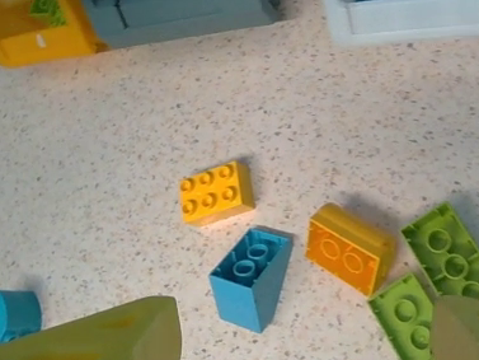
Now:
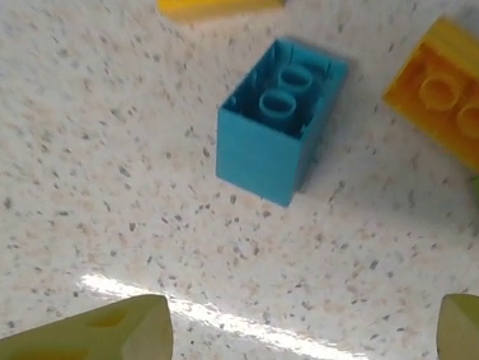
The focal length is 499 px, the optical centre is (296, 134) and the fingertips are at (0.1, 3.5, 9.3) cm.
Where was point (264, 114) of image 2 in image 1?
[236, 275]
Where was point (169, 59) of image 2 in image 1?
[195, 248]
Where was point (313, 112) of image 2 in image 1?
[262, 270]
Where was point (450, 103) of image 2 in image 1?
[337, 254]
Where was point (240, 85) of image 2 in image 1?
[223, 260]
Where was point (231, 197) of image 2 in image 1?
[234, 333]
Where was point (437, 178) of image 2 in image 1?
[353, 303]
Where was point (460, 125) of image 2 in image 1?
[346, 267]
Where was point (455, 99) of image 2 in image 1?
[338, 251]
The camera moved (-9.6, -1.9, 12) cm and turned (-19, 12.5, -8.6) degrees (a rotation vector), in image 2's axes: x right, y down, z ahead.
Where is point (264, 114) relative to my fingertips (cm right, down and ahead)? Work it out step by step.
In image 1: (236, 275)
Lens distortion: small
Corrected for the turn = (236, 275) rotated by (19, -12.5, 8.6) degrees = (116, 90)
Disparity in x = 116 - 264 = -148 px
Pixels from centre = 116 - 296 = -180 px
Depth = (focal length * move right - pixels from centre * move ahead) / disparity = (499 * (-9.6) - (-180) * 12) / (-148) = (-4790.4 - (-2160)) / (-148) = -2630.4 / (-148) = 17.8 cm
Right of the camera = (x - centre x) * depth / focal length = (264 - 296) * 17.8 / 499 = -1.1 cm
Down from the camera = (y - centre y) * depth / focal length = (114 - 134) * 17.8 / 499 = -0.7 cm
From the fingertips = (right, down, depth) - fingertips = (-1.1, -0.7, 17.8) - (0.1, 3.5, 9.3) = (-1.2, -4.2, 8.5) cm
Between the fingers? no
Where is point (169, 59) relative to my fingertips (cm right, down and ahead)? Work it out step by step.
In image 1: (195, 248)
Lens distortion: small
Corrected for the turn = (195, 248) rotated by (19, -12.5, 8.6) degrees = (72, 57)
Disparity in x = 72 - 169 = -97 px
Pixels from centre = 72 - 296 = -224 px
Depth = (focal length * move right - pixels from centre * move ahead) / disparity = (499 * (-9.6) - (-224) * 12) / (-97) = (-4790.4 - (-2688)) / (-97) = -2102.4 / (-97) = 21.7 cm
Right of the camera = (x - centre x) * depth / focal length = (169 - 296) * 21.7 / 499 = -5.5 cm
Down from the camera = (y - centre y) * depth / focal length = (59 - 134) * 21.7 / 499 = -3.3 cm
From the fingertips = (right, down, depth) - fingertips = (-5.5, -3.3, 21.7) - (0.1, 3.5, 9.3) = (-5.6, -6.8, 12.4) cm
Between the fingers? no
